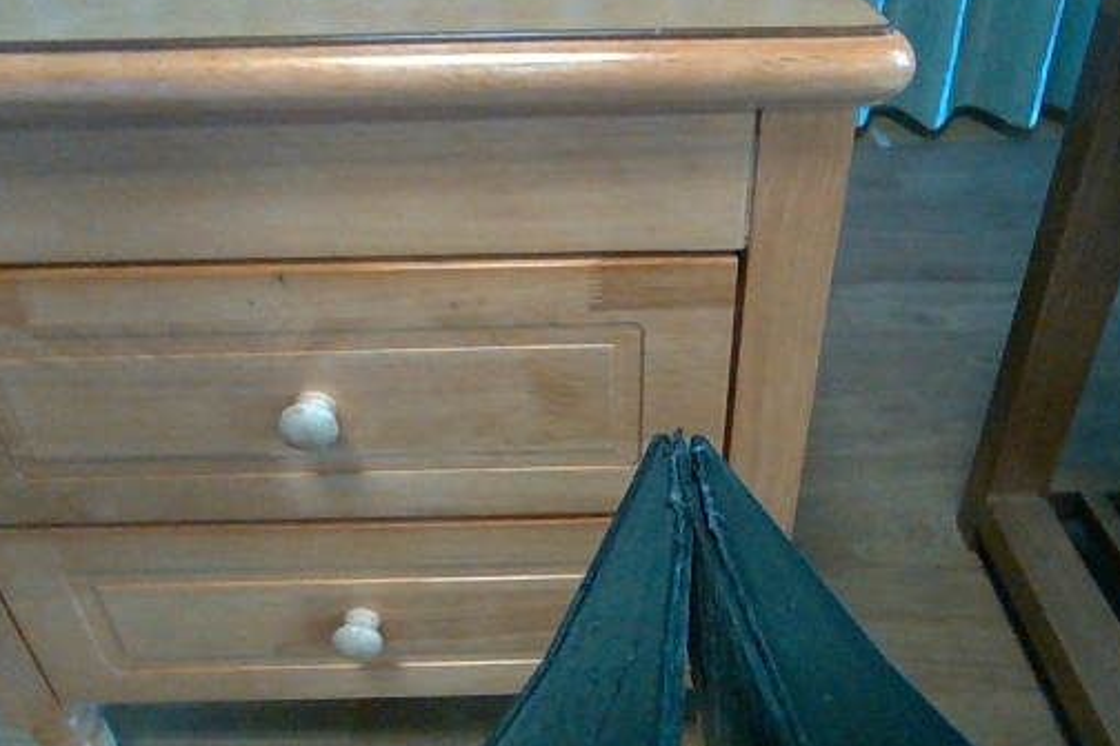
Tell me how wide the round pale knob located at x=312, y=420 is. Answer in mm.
25 millimeters
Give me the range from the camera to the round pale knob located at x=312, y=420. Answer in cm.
37.8 centimeters
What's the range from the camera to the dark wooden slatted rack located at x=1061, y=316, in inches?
24.4 inches
